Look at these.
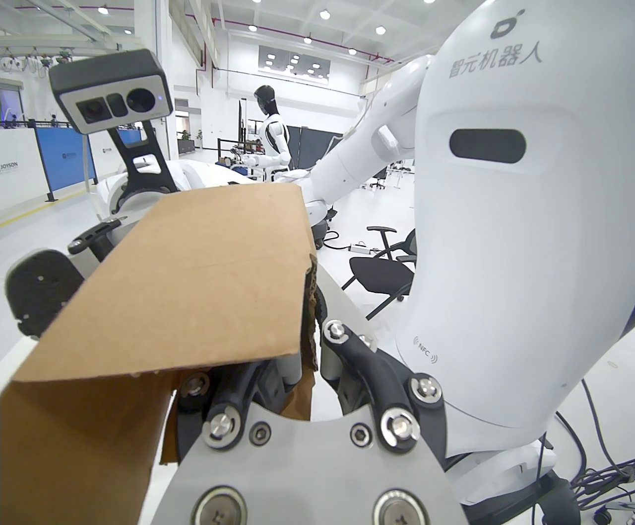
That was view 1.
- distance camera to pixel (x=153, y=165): 222 millimeters
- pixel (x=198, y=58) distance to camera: 5750 millimeters
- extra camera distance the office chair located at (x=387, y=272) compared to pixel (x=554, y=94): 1443 millimeters
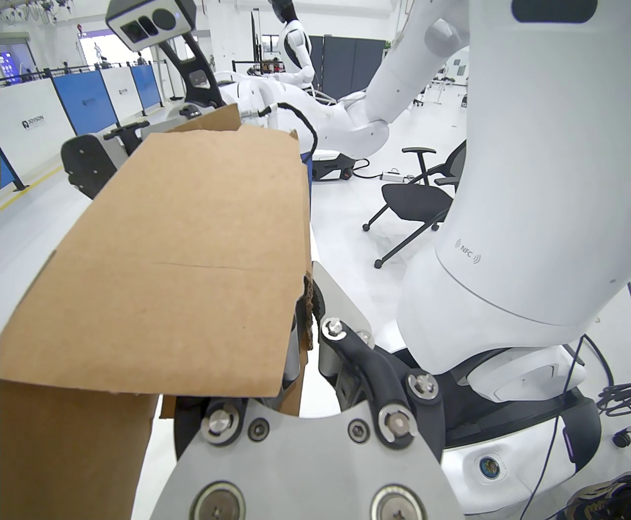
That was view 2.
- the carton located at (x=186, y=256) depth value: 74 millimeters
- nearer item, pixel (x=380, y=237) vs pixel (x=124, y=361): Pixel (x=124, y=361)
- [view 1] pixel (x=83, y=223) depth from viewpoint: 2696 millimeters
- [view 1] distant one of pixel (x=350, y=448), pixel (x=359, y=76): Pixel (x=359, y=76)
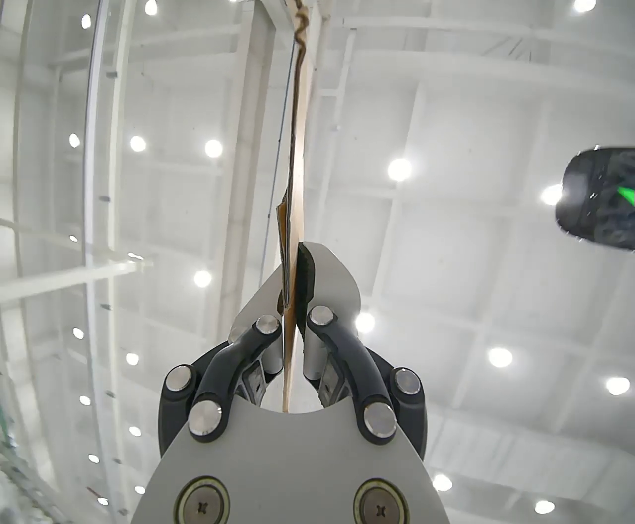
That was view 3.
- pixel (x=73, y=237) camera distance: 3618 millimeters
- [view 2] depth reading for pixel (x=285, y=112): 309 millimeters
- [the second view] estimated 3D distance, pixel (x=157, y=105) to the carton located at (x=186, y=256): 7174 millimeters
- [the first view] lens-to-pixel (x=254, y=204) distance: 116 millimeters
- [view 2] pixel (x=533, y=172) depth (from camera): 198 millimeters
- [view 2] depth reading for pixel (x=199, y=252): 75 millimeters
